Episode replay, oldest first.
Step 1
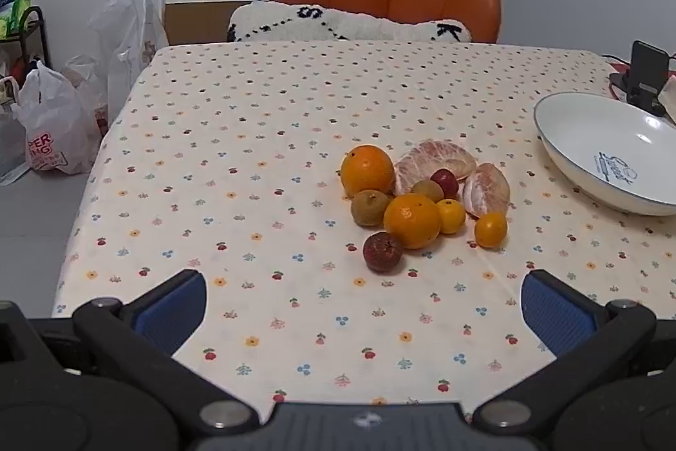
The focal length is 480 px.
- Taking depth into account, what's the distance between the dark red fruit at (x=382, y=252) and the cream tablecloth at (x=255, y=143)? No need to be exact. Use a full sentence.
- distance from the dark red fruit at (x=382, y=252) to the cream tablecloth at (x=255, y=143) is roughly 18 centimeters
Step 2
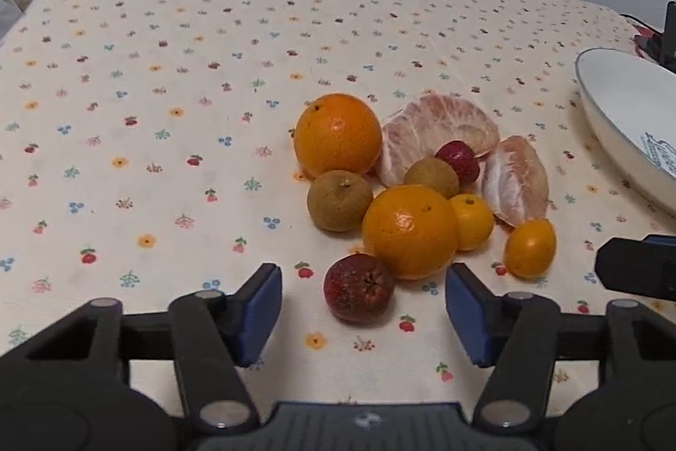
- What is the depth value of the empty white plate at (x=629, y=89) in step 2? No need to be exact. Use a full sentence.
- The range from the camera to the empty white plate at (x=629, y=89) in step 2 is 37 centimeters.
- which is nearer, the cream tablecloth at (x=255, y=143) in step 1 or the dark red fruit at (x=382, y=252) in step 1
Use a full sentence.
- Looking at the cream tablecloth at (x=255, y=143) in step 1 and the dark red fruit at (x=382, y=252) in step 1, the camera sits closer to the dark red fruit.
